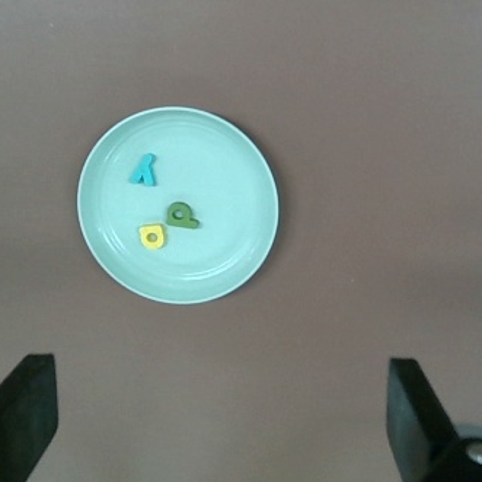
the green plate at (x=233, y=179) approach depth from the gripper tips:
0.40 m.
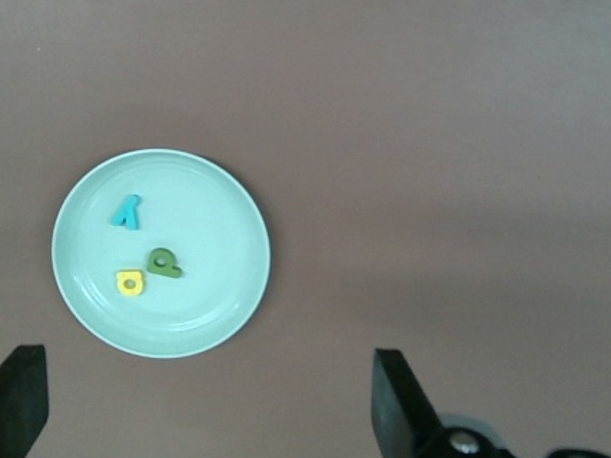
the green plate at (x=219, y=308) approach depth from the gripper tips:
0.35 m.
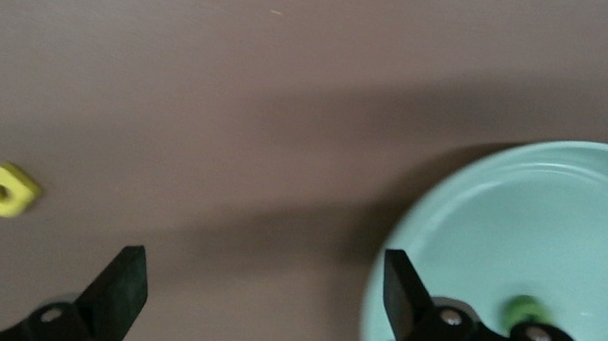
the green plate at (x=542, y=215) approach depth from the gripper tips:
0.06 m.
